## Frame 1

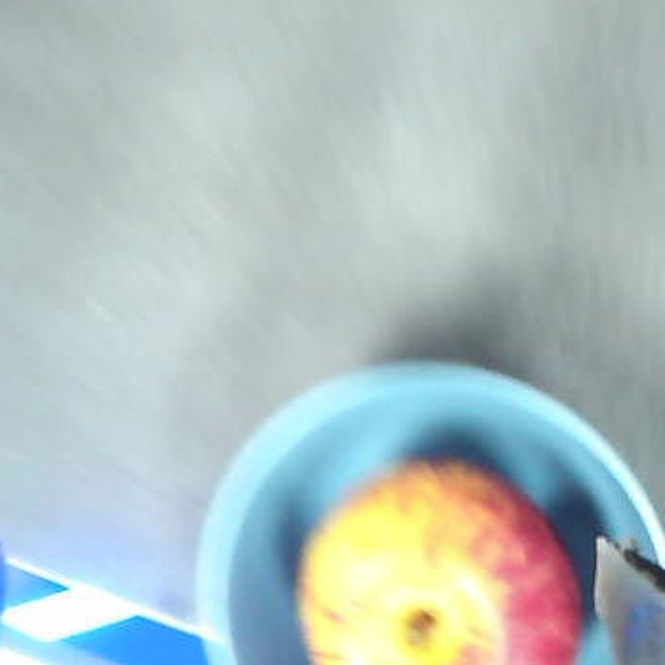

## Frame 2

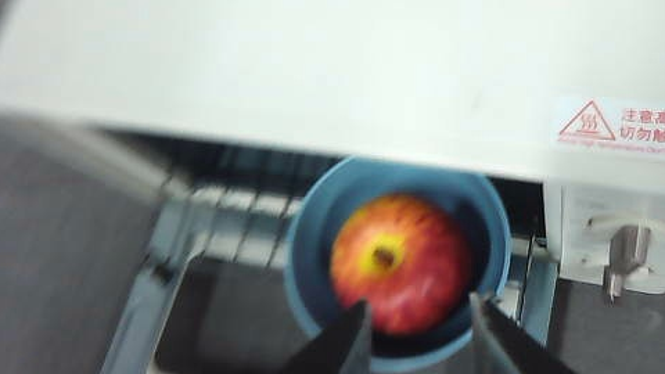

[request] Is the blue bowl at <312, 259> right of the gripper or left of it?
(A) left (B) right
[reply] A
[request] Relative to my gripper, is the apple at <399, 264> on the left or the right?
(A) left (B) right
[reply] A
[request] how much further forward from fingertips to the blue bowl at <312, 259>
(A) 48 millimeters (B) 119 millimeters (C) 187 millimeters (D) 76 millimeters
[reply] C
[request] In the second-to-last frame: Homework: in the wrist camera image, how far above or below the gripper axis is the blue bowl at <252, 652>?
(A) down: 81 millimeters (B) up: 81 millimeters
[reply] A
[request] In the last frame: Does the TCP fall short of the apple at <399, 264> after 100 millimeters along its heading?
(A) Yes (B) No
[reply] A
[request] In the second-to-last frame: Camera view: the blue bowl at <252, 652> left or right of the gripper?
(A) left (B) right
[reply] A
